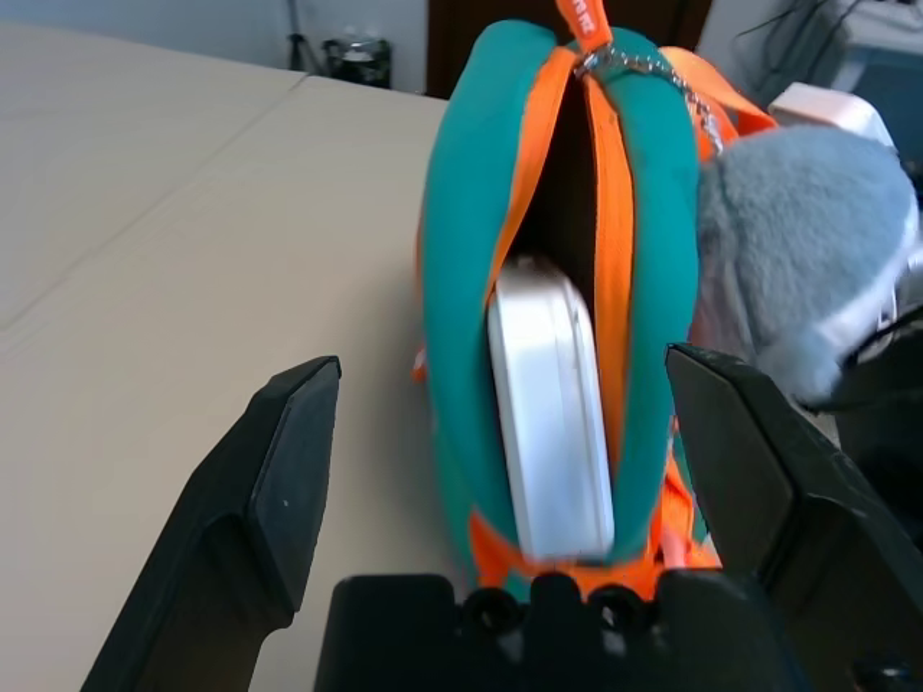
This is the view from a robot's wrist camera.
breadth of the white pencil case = 2.9 cm
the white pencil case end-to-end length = 9.6 cm
